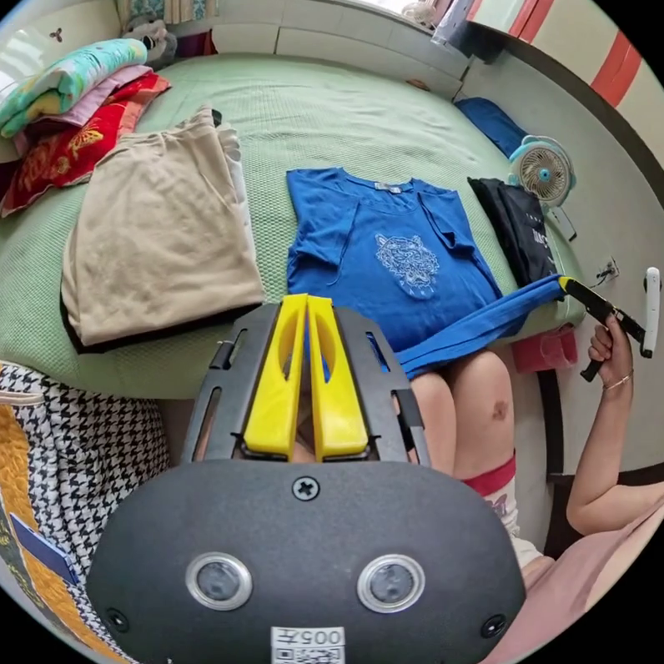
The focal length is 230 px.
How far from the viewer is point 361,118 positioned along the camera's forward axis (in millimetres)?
642

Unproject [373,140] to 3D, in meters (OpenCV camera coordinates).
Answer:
(0.149, -0.608, 0.592)

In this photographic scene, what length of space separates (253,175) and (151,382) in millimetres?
472

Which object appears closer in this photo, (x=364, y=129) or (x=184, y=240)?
(x=184, y=240)

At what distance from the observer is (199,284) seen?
30.5cm

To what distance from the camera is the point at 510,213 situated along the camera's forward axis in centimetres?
54.0

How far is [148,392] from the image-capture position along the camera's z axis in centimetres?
33.0

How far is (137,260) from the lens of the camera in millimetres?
248

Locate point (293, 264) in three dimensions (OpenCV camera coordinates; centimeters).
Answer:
(-6.9, -12.0, 40.3)

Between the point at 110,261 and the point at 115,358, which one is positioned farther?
the point at 115,358

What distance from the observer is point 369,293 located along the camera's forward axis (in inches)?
17.18

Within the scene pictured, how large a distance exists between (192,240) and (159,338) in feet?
0.519

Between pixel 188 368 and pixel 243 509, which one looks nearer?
pixel 243 509

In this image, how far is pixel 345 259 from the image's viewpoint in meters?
0.439

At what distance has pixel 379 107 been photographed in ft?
2.445

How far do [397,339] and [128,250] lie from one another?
0.471 meters

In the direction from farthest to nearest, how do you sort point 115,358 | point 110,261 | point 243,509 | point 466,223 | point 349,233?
point 466,223 → point 349,233 → point 115,358 → point 110,261 → point 243,509

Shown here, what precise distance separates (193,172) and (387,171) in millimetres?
510

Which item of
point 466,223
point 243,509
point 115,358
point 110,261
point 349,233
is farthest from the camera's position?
point 466,223

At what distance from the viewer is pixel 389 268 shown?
1.498 feet

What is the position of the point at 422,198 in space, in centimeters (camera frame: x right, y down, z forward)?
(25.6, -35.8, 55.1)

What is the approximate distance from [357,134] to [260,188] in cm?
43.6

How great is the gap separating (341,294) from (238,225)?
218mm
